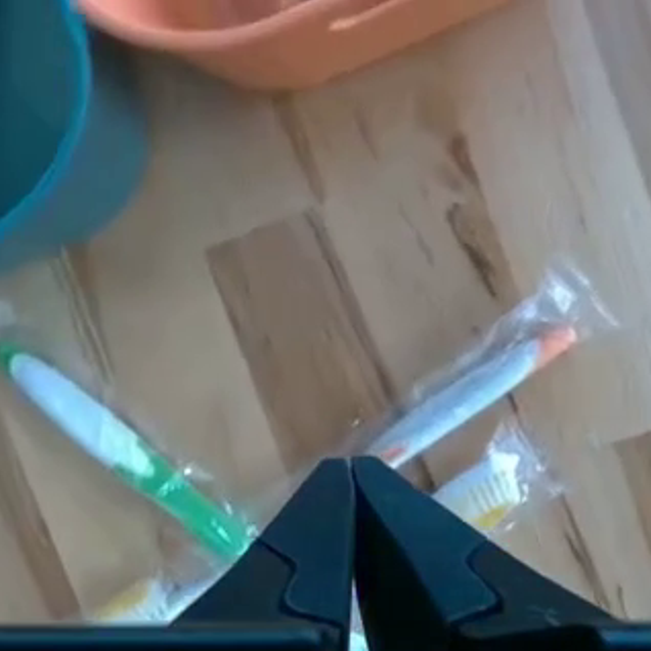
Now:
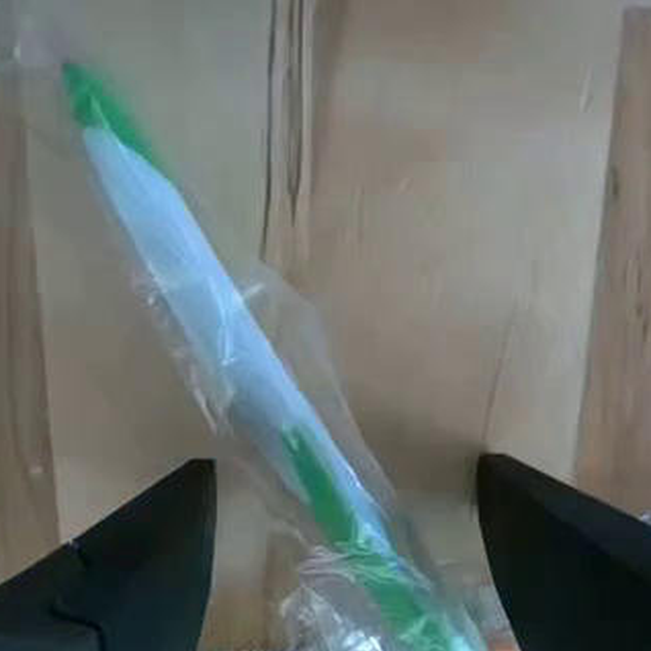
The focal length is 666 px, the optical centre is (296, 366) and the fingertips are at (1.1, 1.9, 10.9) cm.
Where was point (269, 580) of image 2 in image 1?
[160, 543]
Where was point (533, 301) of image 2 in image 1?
[223, 385]
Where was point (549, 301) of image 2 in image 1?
[230, 382]
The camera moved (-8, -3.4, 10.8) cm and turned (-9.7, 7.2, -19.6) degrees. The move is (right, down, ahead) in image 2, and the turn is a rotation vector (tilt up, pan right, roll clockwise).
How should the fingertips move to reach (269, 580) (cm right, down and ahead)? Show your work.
Match in image 1: (160, 543)
Lens distortion: small
Corrected for the turn = (160, 543) rotated by (9.7, -7.2, 19.6) degrees = (42, 363)
Parallax in x = 42 - 269 = -227 px
Pixels from centre = 42 - 296 = -254 px
Depth = (focal length · move right - pixels from centre · move ahead) / parallax = (666 · (-8) - (-254) · 10.8) / (-227) = (-5328 - (-2743.2)) / (-227) = -2584.8 / (-227) = 11.4 cm
Right of the camera = (x - centre x) · depth / focal length = (269 - 296) · 11.4 / 666 = -0.5 cm
Down from the camera = (y - centre y) · depth / focal length = (580 - 366) · 11.4 / 666 = 3.7 cm
Offset = (right, down, depth) - fingertips = (-0.5, 3.7, 11.4) - (1.1, 1.9, 10.9) = (-1.6, 1.8, 0.5) cm
Between the fingers? no
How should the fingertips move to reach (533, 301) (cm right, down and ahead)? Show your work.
Match in image 1: (223, 385)
Lens distortion: small
Corrected for the turn = (223, 385) rotated by (9.7, -7.2, 19.6) degrees = (154, 232)
Parallax in x = 154 - 533 = -379 px
Pixels from centre = 154 - 296 = -142 px
Depth = (focal length · move right - pixels from centre · move ahead) / parallax = (666 · (-8) - (-142) · 10.8) / (-379) = (-5328 - (-1533.6)) / (-379) = -3794.4 / (-379) = 10.0 cm
Right of the camera = (x - centre x) · depth / focal length = (533 - 296) · 10.0 / 666 = 3.6 cm
Down from the camera = (y - centre y) · depth / focal length = (301 - 366) · 10.0 / 666 = -1.0 cm
Offset = (right, down, depth) - fingertips = (3.6, -1.0, 10.0) - (1.1, 1.9, 10.9) = (2.5, -2.9, -0.9) cm
Between the fingers? no
